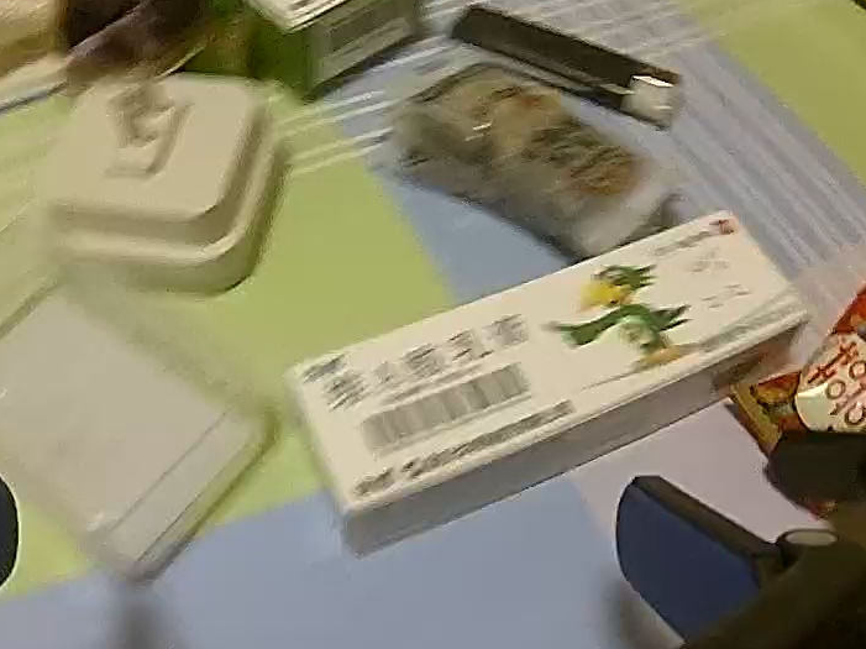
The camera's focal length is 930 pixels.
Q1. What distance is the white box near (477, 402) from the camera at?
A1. From the lens, the white box near (477, 402) is about 199 mm away.

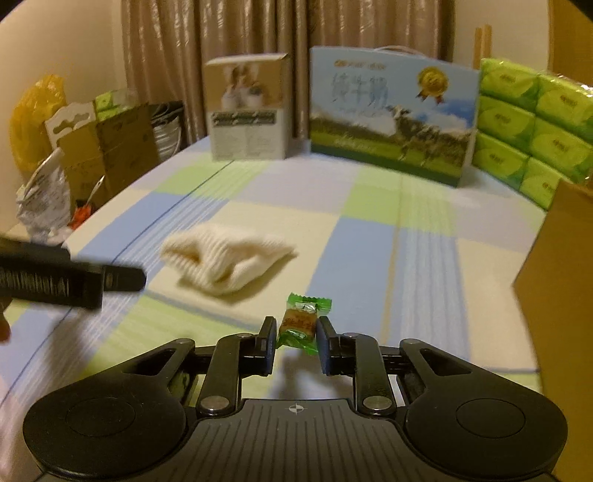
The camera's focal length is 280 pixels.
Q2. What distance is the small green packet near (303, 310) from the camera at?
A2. From the lens, the small green packet near (303, 310) is about 148 mm away.

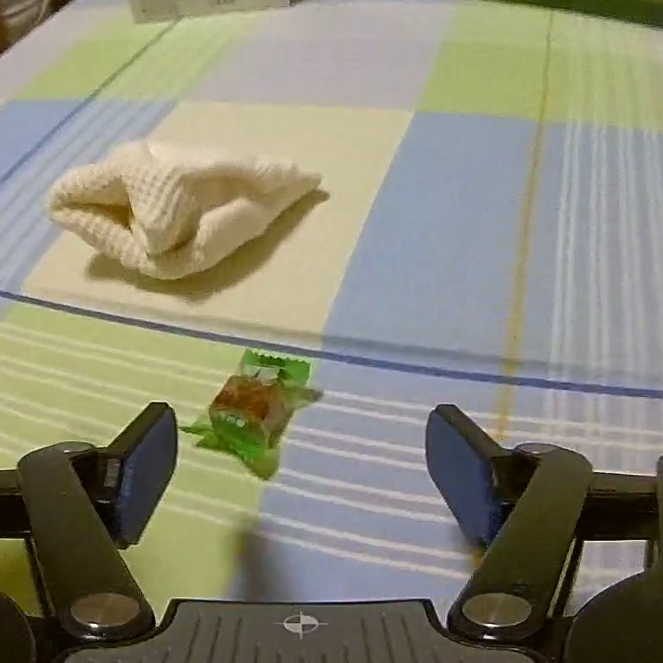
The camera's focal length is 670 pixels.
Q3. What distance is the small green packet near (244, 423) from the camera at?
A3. From the lens, the small green packet near (244, 423) is about 212 mm away.

